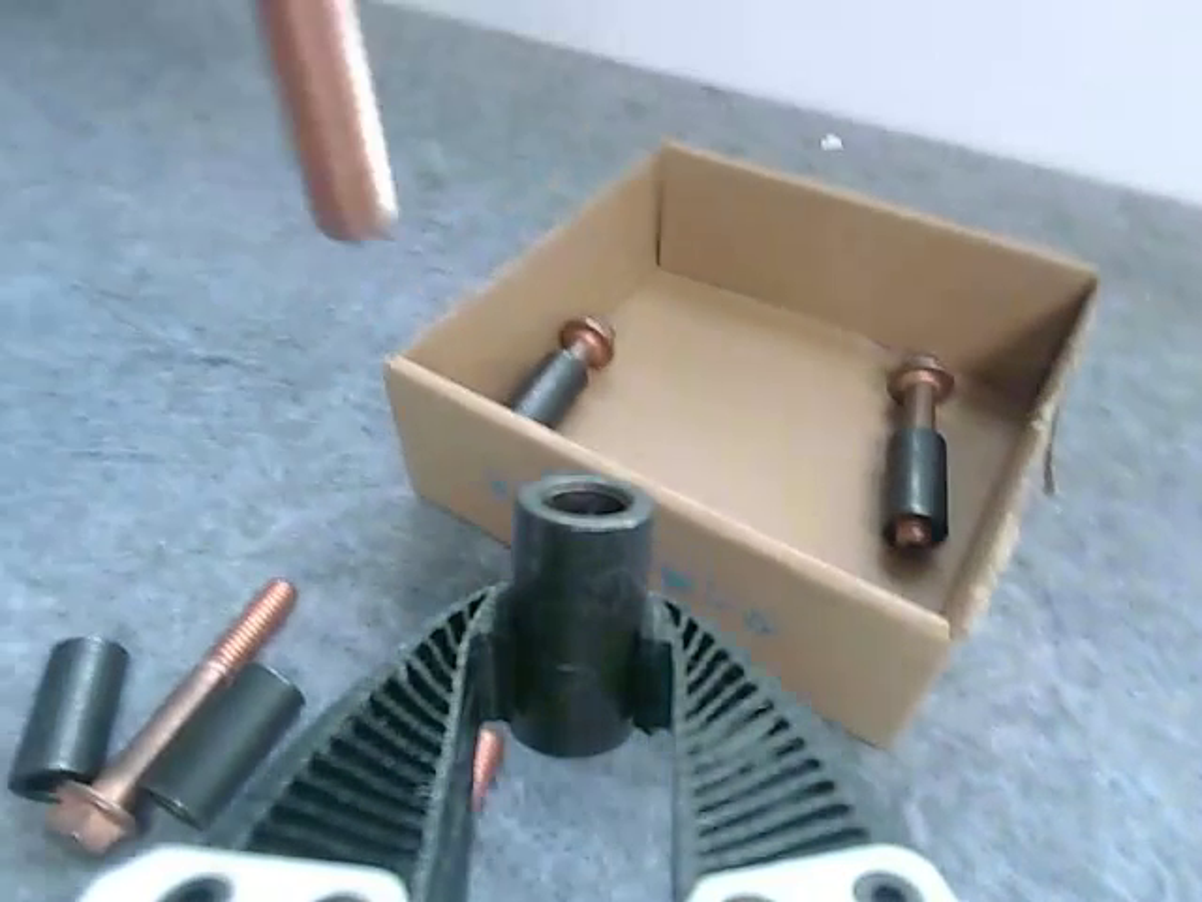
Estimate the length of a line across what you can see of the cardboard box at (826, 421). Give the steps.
Real size ≈ 16.2 cm
Opposite edges: (523, 255), (1016, 525)
Size in the image = sqrt((1016 - 523)^2 + (525 - 255)^2) = 562 px
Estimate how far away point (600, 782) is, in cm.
20.2
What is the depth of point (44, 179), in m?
0.399
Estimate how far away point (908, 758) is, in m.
0.206
